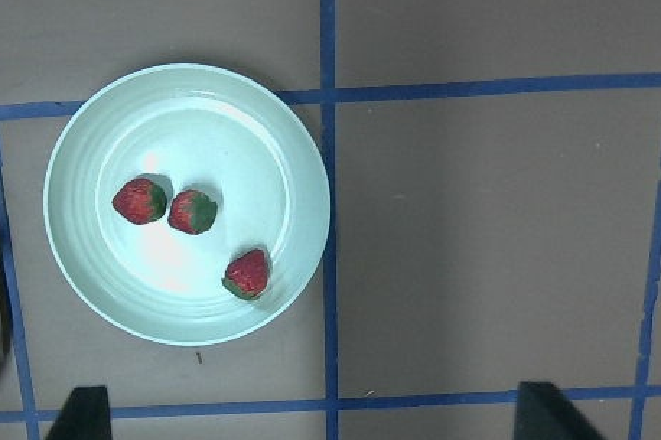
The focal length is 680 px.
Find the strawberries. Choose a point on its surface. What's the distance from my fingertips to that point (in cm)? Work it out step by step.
Where the fingertips would meet: pixel (311, 399), depth ≈ 15.9 cm
Strawberries: pixel (139, 201), depth ≈ 45.3 cm
Ahead = object depth − fingertip depth = 45.3 − 15.9 = 29.4 cm
Right of the fingertips ≈ -9.4 cm
Down from the fingertips ≈ -6.2 cm
Distance = √(ahead² + right² + down²) = √(29.4² + (-9.4)² + (-6.2)²) = 31.5 cm
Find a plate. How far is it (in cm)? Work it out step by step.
Location: (222, 132)
Opposite edges: (44, 205), (331, 205)
Size in the image = 331 − 44 = 287 px
Real size ≈ 19.7 cm
Distance from the camera = focal length × real size ÷ size in the image = 680 × 19.7 ÷ 287 = 46.7 cm
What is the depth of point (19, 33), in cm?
45.9
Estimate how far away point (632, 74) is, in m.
0.461
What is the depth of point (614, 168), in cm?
47.7
